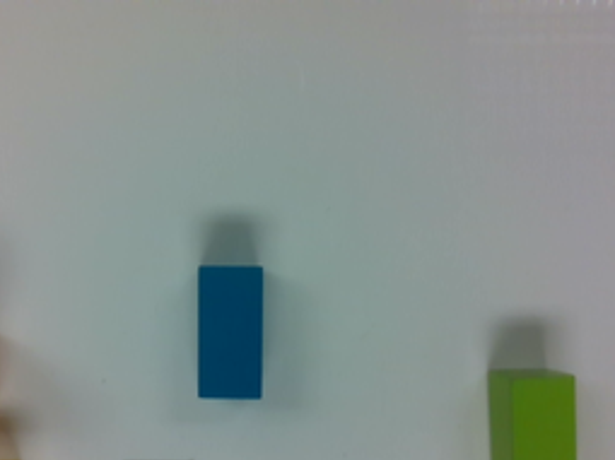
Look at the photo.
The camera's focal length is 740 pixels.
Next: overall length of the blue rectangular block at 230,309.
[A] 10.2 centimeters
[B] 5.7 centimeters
B
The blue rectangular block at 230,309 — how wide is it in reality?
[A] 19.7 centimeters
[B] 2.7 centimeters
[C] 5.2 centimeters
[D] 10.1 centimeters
B
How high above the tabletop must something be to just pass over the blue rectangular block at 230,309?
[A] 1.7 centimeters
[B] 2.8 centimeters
B
